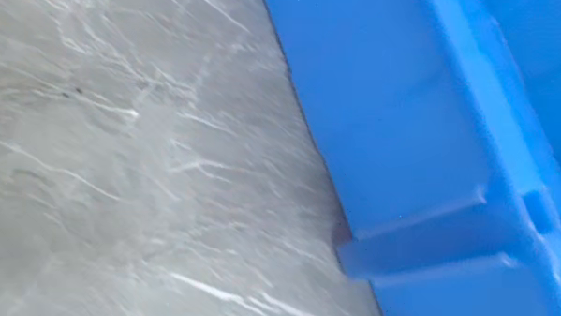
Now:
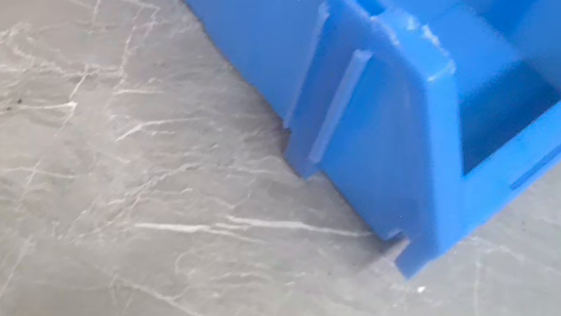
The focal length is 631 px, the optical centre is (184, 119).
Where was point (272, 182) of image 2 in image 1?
[314, 270]
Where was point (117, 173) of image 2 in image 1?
[164, 208]
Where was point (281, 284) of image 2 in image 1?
out of view
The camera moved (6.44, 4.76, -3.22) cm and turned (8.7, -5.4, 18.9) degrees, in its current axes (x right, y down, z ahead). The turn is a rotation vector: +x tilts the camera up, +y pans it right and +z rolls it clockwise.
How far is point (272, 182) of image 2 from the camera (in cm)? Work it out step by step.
Same point in image 1: (314, 270)
Lens distortion: small, but non-square pixels can throw off triangulation
Estimated depth ~ 28.7 cm
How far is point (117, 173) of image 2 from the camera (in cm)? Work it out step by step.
Same point in image 1: (164, 208)
Lens distortion: small, but non-square pixels can throw off triangulation
Estimated depth ~ 28.7 cm
